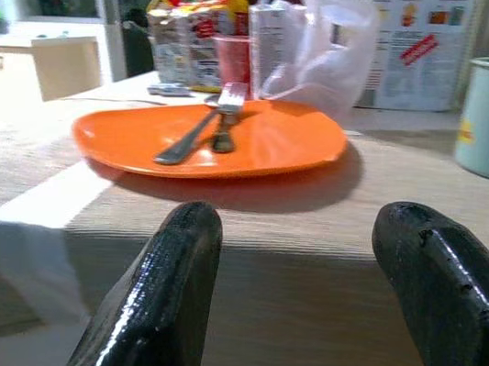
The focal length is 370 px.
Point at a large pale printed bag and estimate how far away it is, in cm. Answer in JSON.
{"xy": [322, 71], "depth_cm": 38.3}
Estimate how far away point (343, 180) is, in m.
0.265
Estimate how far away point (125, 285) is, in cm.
6.2
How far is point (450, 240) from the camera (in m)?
0.071
